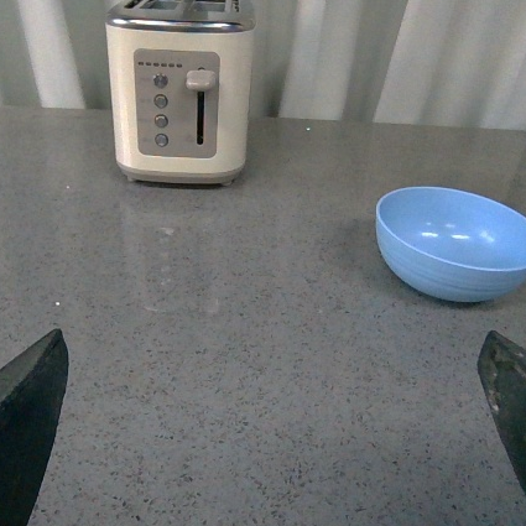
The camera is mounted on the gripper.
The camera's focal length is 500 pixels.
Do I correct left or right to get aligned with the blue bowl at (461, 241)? right
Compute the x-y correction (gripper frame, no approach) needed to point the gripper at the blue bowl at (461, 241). 21.2 cm right, 15.5 cm down
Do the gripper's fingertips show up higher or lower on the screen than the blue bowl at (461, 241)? lower
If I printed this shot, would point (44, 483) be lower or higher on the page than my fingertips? lower
